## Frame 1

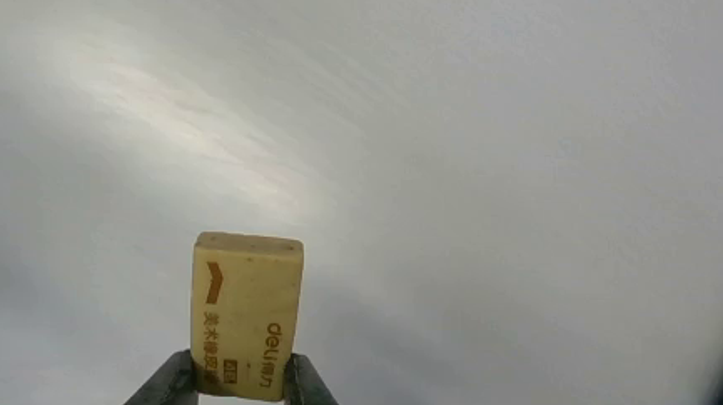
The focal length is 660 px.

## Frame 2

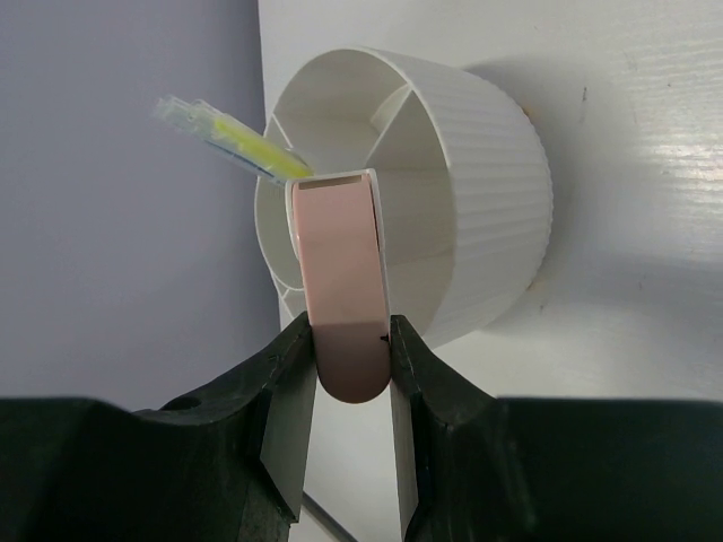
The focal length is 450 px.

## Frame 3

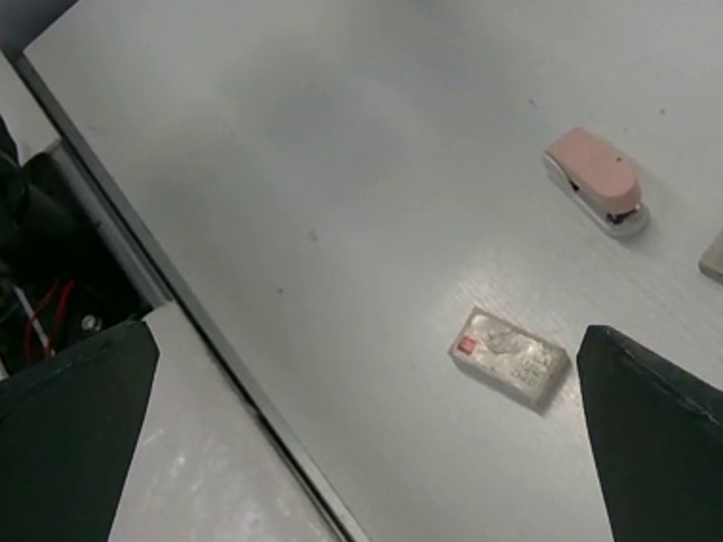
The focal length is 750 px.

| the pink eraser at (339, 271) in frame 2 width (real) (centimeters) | 2.3 |
